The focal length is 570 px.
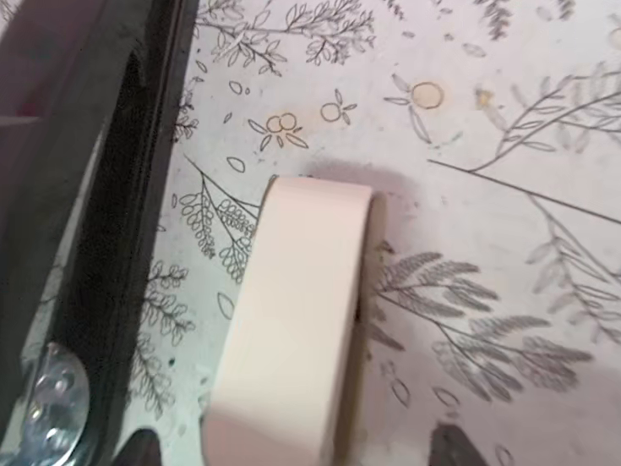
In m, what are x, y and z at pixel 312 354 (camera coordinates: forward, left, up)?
(0.111, 0.000, -0.020)

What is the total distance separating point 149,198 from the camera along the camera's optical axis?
0.514 feet

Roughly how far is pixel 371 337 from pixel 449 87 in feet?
0.22

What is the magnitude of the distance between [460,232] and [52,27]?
111 millimetres

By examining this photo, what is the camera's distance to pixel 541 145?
0.493ft

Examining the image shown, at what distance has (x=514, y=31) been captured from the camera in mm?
160

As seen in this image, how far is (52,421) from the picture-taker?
14.0 centimetres

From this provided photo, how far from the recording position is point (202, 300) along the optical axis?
0.500 feet

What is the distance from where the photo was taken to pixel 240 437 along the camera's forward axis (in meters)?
0.11

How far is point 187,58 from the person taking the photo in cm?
17.4

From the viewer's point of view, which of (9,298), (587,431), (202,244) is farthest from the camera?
(202,244)

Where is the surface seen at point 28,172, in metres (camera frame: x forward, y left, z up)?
(0.111, 0.056, 0.012)

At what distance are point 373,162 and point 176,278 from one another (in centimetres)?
6.1

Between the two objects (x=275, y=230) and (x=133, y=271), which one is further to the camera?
(x=133, y=271)

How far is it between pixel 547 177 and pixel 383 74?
0.169 feet

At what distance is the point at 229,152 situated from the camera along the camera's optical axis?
16.3 centimetres

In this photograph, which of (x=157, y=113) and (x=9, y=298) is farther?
(x=157, y=113)

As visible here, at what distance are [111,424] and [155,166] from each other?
6.2 cm

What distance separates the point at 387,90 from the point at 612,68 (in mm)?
61

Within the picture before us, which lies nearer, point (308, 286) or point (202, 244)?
point (308, 286)

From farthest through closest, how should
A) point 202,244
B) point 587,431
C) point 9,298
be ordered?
point 202,244 → point 587,431 → point 9,298

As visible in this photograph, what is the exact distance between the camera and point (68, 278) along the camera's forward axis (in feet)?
0.49

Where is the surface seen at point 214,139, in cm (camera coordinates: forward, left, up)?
(16.5, 2.9, 2.6)
